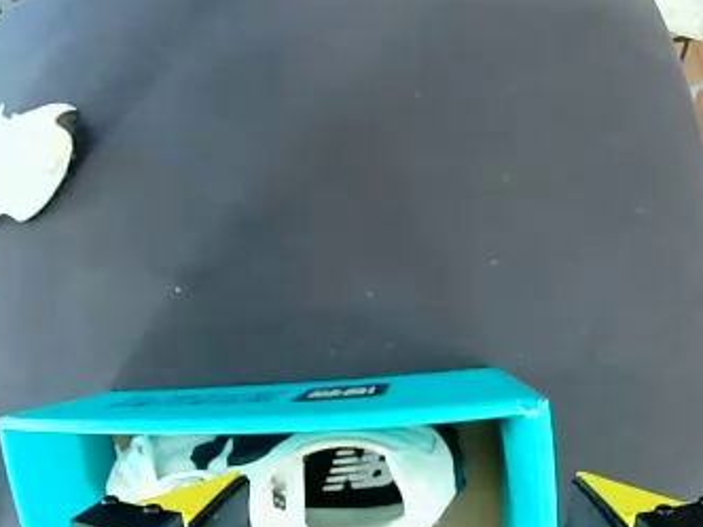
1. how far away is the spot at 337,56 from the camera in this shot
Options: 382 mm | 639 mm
382 mm
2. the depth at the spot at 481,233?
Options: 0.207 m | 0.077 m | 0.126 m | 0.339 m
0.339 m
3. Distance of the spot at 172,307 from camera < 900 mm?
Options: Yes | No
Yes
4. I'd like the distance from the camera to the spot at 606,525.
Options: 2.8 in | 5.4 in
2.8 in
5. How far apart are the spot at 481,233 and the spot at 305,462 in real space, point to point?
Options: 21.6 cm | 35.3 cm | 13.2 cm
21.6 cm
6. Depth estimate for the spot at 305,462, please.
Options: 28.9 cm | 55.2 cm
28.9 cm
